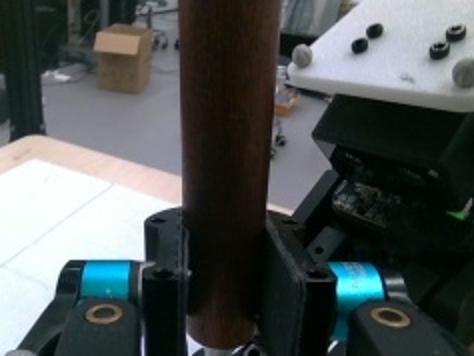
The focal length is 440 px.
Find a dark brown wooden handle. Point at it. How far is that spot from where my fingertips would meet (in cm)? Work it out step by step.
Where the fingertips would meet: pixel (215, 254), depth ≈ 11.4 cm
Dark brown wooden handle: pixel (229, 15), depth ≈ 7.5 cm
Forward = object depth − fingertip depth = 7.5 − 11.4 = -3.9 cm
Right of the fingertips ≈ -0.1 cm
Down from the fingertips ≈ -4.4 cm
Straight-line distance = √(forward² + right² + down²) = √((-3.9)² + (-0.1)² + (-4.4)²) = 5.9 cm
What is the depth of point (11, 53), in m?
1.241
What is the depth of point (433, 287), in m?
0.126
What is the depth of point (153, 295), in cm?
7.7
